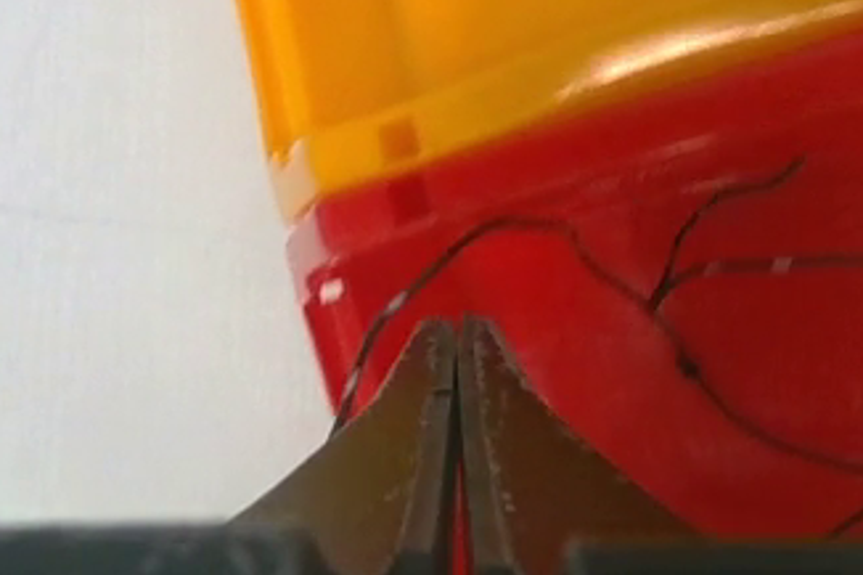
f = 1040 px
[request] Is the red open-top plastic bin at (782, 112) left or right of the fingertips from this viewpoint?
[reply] Right
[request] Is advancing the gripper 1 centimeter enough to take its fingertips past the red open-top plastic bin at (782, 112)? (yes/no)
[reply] No
